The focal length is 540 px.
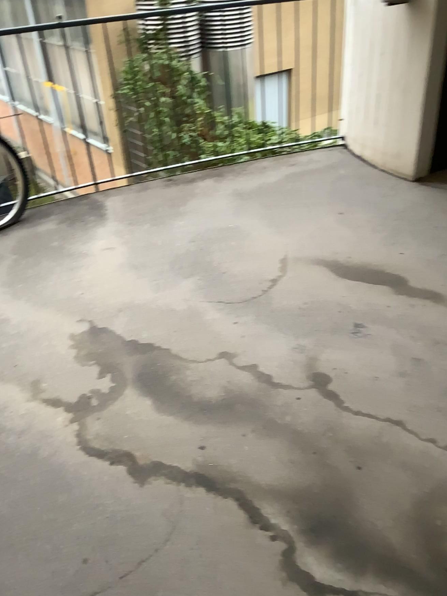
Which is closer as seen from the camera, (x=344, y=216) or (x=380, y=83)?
(x=344, y=216)

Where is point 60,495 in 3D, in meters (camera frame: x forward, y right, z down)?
(1.62, -0.49, 0.59)

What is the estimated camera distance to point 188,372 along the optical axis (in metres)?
2.06

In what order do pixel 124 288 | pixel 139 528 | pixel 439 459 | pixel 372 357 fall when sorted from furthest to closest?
pixel 124 288
pixel 372 357
pixel 439 459
pixel 139 528

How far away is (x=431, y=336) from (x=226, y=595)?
1.30 metres

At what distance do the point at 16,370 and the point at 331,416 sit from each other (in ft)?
3.99

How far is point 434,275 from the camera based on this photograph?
255 cm

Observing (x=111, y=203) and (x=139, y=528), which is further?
(x=111, y=203)

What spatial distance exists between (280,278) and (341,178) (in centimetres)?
134

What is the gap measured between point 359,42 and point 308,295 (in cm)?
222

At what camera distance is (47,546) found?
148 centimetres

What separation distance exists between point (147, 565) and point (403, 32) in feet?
10.3

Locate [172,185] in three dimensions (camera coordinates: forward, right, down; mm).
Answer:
(3726, -346, -768)

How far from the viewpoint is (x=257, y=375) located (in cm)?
203

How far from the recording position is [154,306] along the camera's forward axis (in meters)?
2.46

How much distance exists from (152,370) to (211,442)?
44cm

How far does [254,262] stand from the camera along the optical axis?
9.00ft

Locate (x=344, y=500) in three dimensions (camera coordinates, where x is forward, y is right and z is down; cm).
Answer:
(155, 35, 58)

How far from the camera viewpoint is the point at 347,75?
4016 millimetres

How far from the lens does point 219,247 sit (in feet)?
9.52

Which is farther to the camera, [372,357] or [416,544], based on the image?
[372,357]

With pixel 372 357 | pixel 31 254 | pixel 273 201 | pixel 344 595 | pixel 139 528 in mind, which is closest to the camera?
pixel 344 595

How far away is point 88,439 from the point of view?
1.80m
